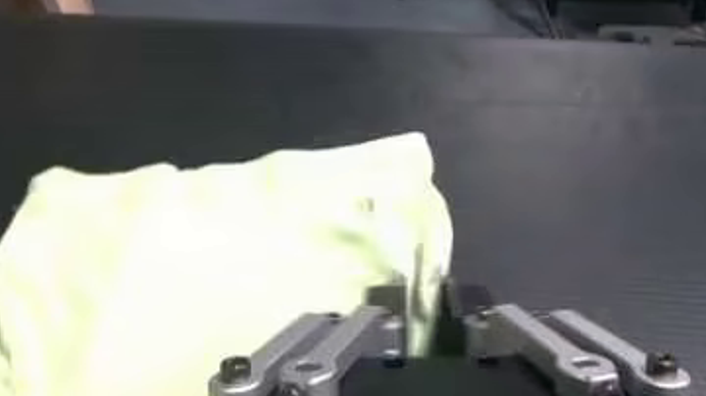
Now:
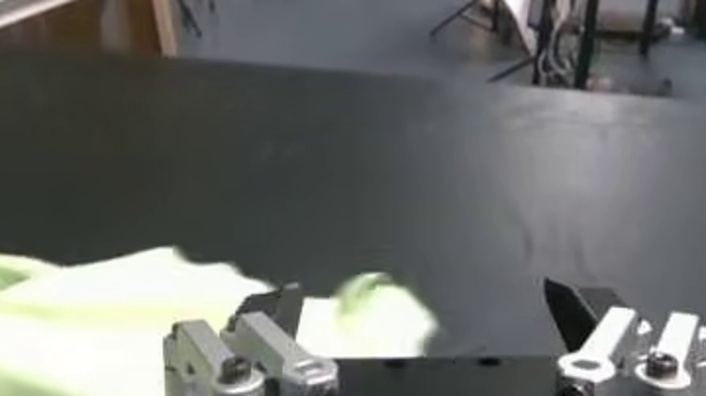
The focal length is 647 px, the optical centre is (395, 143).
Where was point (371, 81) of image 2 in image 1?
[261, 42]
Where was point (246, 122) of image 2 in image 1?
[33, 149]
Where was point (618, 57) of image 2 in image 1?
out of view
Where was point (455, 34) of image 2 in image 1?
out of view
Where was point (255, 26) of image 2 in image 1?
out of view
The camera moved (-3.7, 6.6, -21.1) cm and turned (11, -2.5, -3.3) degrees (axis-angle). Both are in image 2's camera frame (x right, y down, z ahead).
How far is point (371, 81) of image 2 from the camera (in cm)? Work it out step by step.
Match in image 1: (261, 42)
Lens distortion: small
Corrected for the turn = (261, 42) rotated by (-11, 2.5, 3.3) degrees = (294, 161)
Shift in y = 161 - 81 = 80 px
Pixels from centre = 161 - 143 = 18 px
Depth = (focal length · move down - pixels from centre · move ahead) / shift = (647 · 6.6 - 18 · (-21.1)) / 80 = (4270.2 - (-379.8)) / 80 = 4650 / 80 = 58.1 cm
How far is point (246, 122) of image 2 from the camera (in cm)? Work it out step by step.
Match in image 1: (33, 149)
Lens distortion: small
Corrected for the turn = (33, 149) rotated by (-11, 2.5, 3.3) degrees = (60, 253)
Shift in x = 60 - 246 = -186 px
Pixels from centre = 60 - 395 = -335 px
Depth = (focal length · move right - pixels from centre · move ahead) / shift = (647 · (-3.7) - (-335) · (-21.1)) / (-186) = (-2393.9 - 7068.5) / (-186) = -9462.4 / (-186) = 50.9 cm
